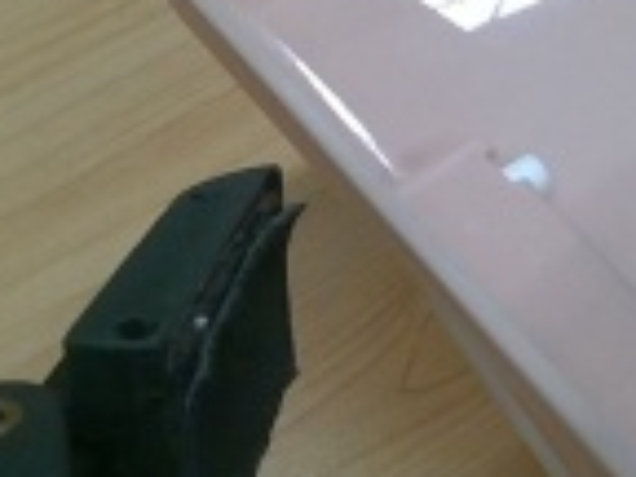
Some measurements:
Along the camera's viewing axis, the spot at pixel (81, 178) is 24 cm out.
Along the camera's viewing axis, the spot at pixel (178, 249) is 9 cm out.
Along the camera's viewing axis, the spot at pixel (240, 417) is 9 cm out.
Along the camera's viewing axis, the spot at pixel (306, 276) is 22 cm out.
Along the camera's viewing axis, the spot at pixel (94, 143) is 24 cm out.
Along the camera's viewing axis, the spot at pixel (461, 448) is 20 cm out.
